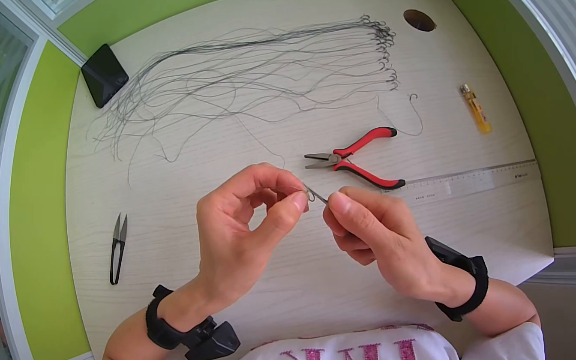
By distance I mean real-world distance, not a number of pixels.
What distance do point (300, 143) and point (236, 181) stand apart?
0.514 feet

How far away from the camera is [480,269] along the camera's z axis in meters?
0.20

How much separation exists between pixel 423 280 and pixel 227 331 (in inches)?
7.61

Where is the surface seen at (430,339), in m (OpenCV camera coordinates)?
(0.146, 0.158, 0.201)

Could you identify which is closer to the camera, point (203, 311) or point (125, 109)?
point (203, 311)

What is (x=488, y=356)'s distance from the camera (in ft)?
0.55

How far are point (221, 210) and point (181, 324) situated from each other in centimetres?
11.9

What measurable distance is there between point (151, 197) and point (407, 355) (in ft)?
1.17

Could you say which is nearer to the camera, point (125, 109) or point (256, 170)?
point (256, 170)

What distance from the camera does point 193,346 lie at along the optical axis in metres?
0.22

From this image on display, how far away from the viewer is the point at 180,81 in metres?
0.36

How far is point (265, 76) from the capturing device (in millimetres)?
352

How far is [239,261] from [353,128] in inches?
8.93

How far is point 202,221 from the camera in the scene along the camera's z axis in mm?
176

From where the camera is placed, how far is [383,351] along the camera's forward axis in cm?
19.2

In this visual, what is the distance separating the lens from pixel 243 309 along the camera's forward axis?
288 millimetres

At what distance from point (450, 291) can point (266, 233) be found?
6.25 inches

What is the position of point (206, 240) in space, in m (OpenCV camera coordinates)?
(-0.057, 0.041, 0.175)

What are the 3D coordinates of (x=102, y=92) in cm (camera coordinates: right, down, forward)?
(-33.5, -16.7, 37.3)

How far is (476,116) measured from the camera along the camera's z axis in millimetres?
312
